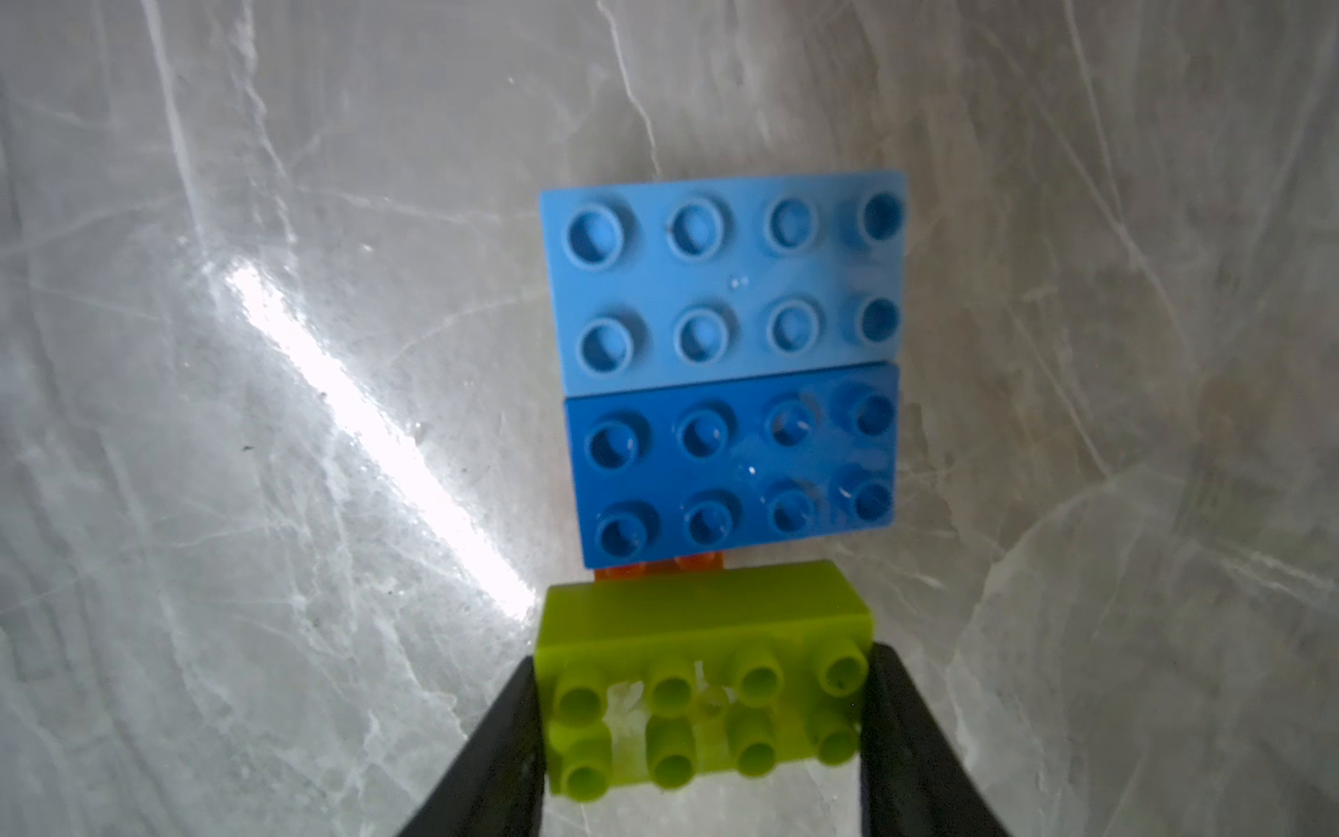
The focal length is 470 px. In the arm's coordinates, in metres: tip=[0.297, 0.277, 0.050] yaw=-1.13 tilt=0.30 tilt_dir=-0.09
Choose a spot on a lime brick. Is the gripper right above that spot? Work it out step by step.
Lime brick: at (702, 615)
Going straight down, the gripper lands at: (669, 684)
Error right in the picture ≈ 0.005 m
Error up in the picture ≈ 0.018 m
Picture right, in the arm's axes = (cos(yaw), sin(yaw)) = (cos(-1.13), sin(-1.13)) = (0.427, -0.904)
Picture up, in the arm's axes = (-sin(yaw), cos(yaw)) = (0.904, 0.427)
Move = error right × picture right + error up × picture up = 0.005 × (0.427, -0.904) + 0.018 × (0.904, 0.427) = (0.018, 0.003) m
Target = tip + move = (0.297, 0.277) + (0.018, 0.003) = (0.315, 0.280) m
Distance to move = √(0.018² + 0.003²) = 0.018 m
Lined up (within 0.02 m)? 0.018 < 0.02, so yes
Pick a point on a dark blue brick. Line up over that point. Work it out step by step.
Dark blue brick: at (731, 463)
Going straight down, the gripper lands at: (669, 684)
Error right in the picture ≈ 0.012 m
Error up in the picture ≈ 0.043 m
Picture right, in the arm's axes = (cos(yaw), sin(yaw)) = (cos(-1.13), sin(-1.13)) = (0.427, -0.904)
Picture up, in the arm's axes = (-sin(yaw), cos(yaw)) = (0.904, 0.427)
Move = error right × picture right + error up × picture up = 0.012 × (0.427, -0.904) + 0.043 × (0.904, 0.427) = (0.044, 0.008) m
Target = tip + move = (0.297, 0.277) + (0.044, 0.008) = (0.341, 0.285) m
Distance to move = √(0.044² + 0.008²) = 0.045 m
Already lined up (within 0.02 m)? 0.045 ≥ 0.02, so no
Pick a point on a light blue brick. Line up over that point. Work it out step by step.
Light blue brick: at (724, 276)
Going straight down, the gripper lands at: (669, 684)
Error right in the picture ≈ 0.009 m
Error up in the picture ≈ 0.074 m
Picture right, in the arm's axes = (cos(yaw), sin(yaw)) = (cos(-1.13), sin(-1.13)) = (0.427, -0.904)
Picture up, in the arm's axes = (-sin(yaw), cos(yaw)) = (0.904, 0.427)
Move = error right × picture right + error up × picture up = 0.009 × (0.427, -0.904) + 0.074 × (0.904, 0.427) = (0.071, 0.023) m
Target = tip + move = (0.297, 0.277) + (0.071, 0.023) = (0.368, 0.300) m
Distance to move = √(0.071² + 0.023²) = 0.075 m
Already lined up (within 0.02 m)? 0.075 ≥ 0.02, so no
